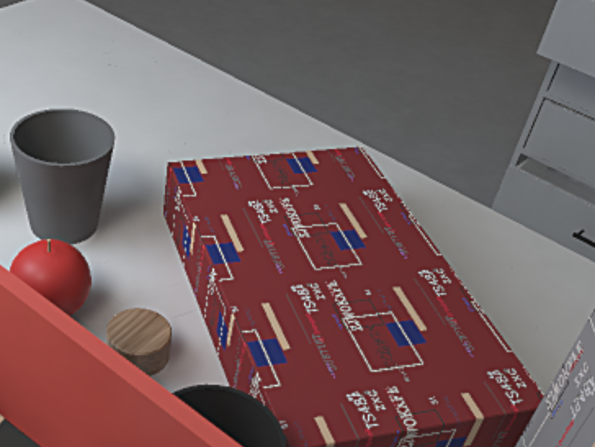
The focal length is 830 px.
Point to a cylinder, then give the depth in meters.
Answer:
[141, 338], 0.576 meters

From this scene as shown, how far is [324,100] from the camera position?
2.63 metres

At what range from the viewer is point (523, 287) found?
2.419 ft

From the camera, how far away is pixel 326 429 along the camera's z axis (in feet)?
1.65

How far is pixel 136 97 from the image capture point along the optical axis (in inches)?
34.75

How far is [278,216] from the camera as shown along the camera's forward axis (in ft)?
2.18
